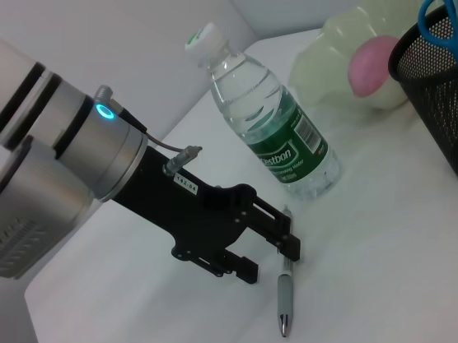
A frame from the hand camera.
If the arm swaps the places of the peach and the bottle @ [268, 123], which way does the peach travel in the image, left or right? Left
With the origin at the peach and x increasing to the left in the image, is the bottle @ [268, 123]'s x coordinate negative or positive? Positive
